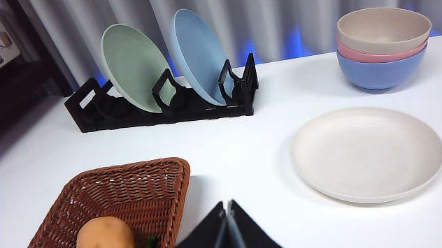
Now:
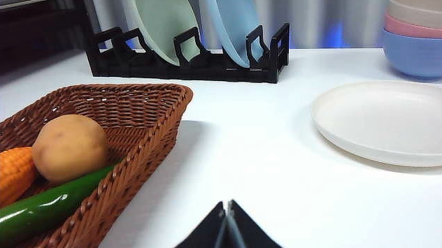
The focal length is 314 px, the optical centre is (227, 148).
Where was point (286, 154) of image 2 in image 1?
[277, 202]
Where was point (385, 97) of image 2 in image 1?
[348, 123]
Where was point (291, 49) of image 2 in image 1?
[257, 68]
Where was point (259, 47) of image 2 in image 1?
[229, 78]
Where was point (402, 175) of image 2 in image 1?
[371, 210]
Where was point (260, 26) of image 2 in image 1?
[227, 61]
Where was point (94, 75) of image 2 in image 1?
[82, 131]
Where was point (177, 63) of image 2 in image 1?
[160, 111]
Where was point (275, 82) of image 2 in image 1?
[252, 114]
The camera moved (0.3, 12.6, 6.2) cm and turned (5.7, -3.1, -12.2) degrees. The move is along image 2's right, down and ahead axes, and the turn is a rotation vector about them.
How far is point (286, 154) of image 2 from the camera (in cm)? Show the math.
In image 1: (277, 202)
Lens distortion: small
With the camera's turn undone = (277, 202) rotated by (-5.7, 3.1, 12.2) degrees = (279, 247)
Parallax in y = 247 - 154 = 93 px
Pixels from centre = 247 - 148 = 99 px
Depth = (focal length * move down - pixels from centre * move ahead) / parallax = (314 * 12.6 - 99 * 6.2) / 93 = (3956.4 - 613.8) / 93 = 3342.6 / 93 = 35.9 cm
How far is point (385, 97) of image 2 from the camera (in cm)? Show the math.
In image 1: (348, 123)
Lens distortion: small
With the camera's turn undone = (348, 123) rotated by (-5.7, 3.1, 12.2) degrees = (367, 182)
Parallax in y = 182 - 97 = 85 px
Pixels from centre = 182 - 148 = 34 px
Depth = (focal length * move down - pixels from centre * move ahead) / parallax = (314 * 12.6 - 34 * 6.2) / 85 = (3956.4 - 210.8) / 85 = 3745.6 / 85 = 44.1 cm
